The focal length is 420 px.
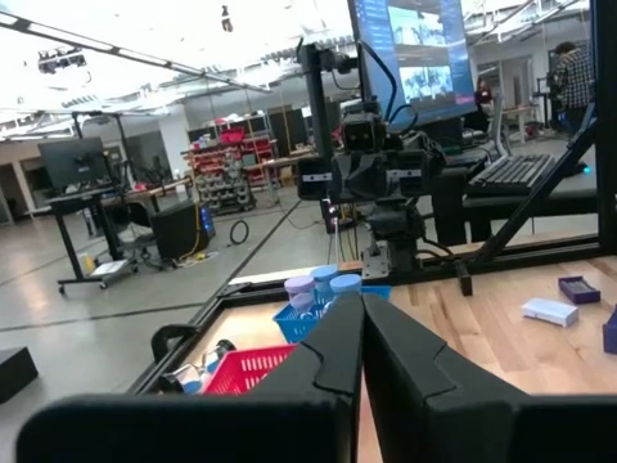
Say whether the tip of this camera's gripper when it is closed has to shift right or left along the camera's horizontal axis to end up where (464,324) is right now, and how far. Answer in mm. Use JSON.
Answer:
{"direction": "right", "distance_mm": 193}

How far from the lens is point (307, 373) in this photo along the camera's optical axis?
0.063 metres

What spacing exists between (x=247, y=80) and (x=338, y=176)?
3.958 m

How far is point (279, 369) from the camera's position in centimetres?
6.5

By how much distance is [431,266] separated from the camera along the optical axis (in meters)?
0.718

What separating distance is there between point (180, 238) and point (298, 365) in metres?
3.572

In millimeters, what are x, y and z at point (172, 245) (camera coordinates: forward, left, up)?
(3424, 1103, -111)

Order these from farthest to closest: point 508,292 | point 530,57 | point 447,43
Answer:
point 530,57 > point 447,43 > point 508,292

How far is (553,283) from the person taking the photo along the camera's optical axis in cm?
59.3

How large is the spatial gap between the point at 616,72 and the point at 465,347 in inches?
18.01

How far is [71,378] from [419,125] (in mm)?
1978

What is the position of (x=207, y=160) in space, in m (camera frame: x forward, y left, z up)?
(4.211, 1.009, 0.714)

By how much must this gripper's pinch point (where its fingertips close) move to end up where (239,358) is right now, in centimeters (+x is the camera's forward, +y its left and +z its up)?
(38.7, 9.5, -13.1)

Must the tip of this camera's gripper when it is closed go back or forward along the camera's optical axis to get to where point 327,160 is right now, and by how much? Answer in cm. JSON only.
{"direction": "forward", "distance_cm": 50.8}

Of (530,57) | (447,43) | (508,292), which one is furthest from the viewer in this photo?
(530,57)

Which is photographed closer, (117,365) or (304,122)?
(117,365)

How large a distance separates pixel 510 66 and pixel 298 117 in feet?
6.673

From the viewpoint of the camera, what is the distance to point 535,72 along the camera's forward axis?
3.615m

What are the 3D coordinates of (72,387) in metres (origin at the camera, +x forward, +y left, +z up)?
(1.936, 1.089, -0.722)

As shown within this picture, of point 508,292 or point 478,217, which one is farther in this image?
point 478,217

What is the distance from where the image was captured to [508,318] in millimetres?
533

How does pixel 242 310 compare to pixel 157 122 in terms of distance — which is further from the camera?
pixel 157 122

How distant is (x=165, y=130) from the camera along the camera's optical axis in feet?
14.132

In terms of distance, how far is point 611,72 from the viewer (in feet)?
1.913

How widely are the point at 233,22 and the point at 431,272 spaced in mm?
3976

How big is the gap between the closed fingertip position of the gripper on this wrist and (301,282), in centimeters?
48.6

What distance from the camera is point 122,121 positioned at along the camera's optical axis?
13.823ft
